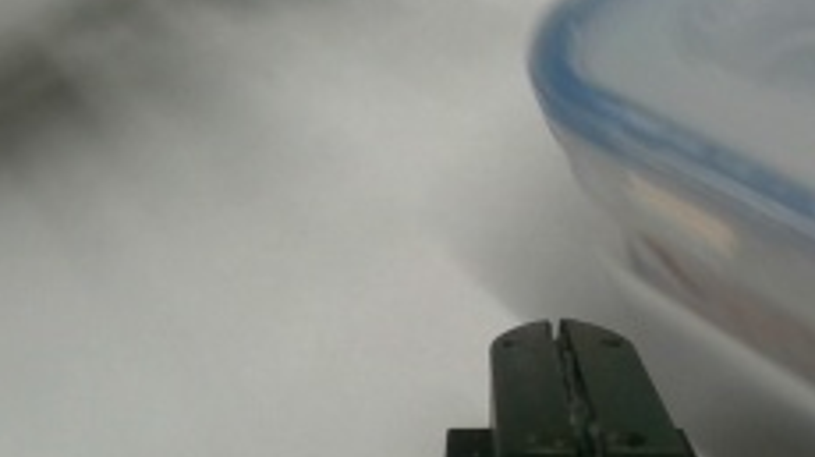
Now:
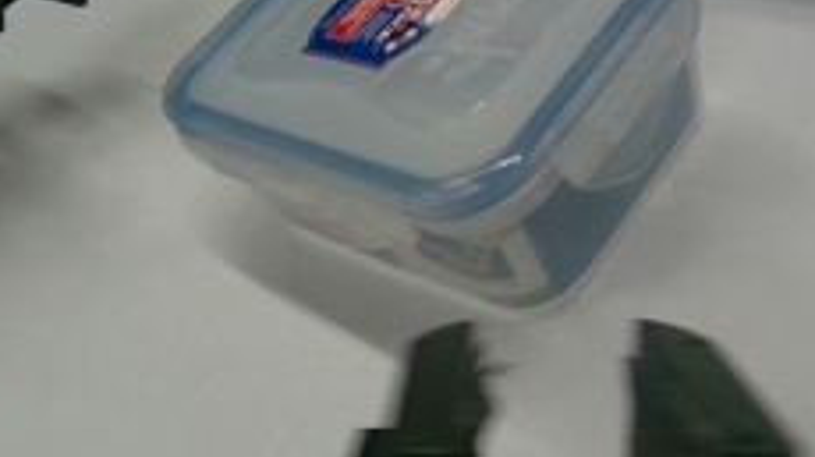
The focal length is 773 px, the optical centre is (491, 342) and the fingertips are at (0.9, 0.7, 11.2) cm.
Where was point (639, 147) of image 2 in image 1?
out of view
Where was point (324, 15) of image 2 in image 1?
out of view
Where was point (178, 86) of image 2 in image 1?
[551, 45]
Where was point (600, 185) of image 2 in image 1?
out of view
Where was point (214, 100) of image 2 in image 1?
[639, 90]
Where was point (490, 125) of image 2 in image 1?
out of view
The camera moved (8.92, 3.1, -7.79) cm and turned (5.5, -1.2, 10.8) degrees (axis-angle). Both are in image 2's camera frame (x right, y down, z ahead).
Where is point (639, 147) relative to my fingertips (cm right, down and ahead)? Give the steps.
Match in image 1: out of view, so can't triangulate
Depth by eye ~ 18.1 cm
Right of the camera = (x - centre x) * depth / focal length = (639 - 491) * 18.1 / 773 = 3.5 cm
Down from the camera = (y - centre y) * depth / focal length = (147 - 342) * 18.1 / 773 = -4.6 cm
Offset = (right, down, depth) - fingertips = (3.5, -4.6, 18.1) - (0.9, 0.7, 11.2) = (2.6, -5.3, 6.9) cm
Between the fingers? no
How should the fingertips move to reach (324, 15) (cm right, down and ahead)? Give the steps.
Match in image 1: out of view, so can't triangulate
Depth by eye ~ 19.5 cm
Right of the camera = (x - centre x) * depth / focal length = (324 - 491) * 19.5 / 773 = -4.2 cm
Down from the camera = (y - centre y) * depth / focal length = (15 - 342) * 19.5 / 773 = -8.2 cm
Offset = (right, down, depth) - fingertips = (-4.2, -8.2, 19.5) - (0.9, 0.7, 11.2) = (-5.1, -8.9, 8.3) cm
Between the fingers? no
